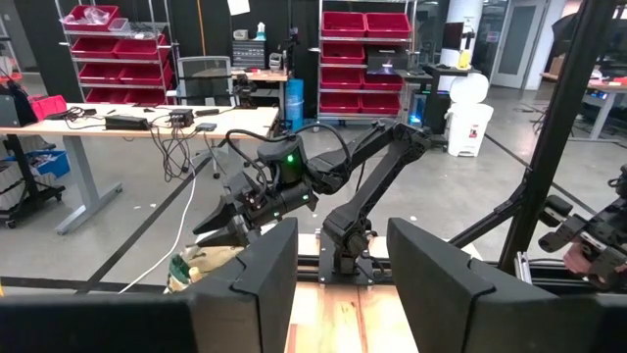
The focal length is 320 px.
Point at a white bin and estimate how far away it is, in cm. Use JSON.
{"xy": [468, 116], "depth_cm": 347.9}
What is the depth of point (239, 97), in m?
2.79
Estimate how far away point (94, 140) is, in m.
3.89
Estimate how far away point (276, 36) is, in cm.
406.5
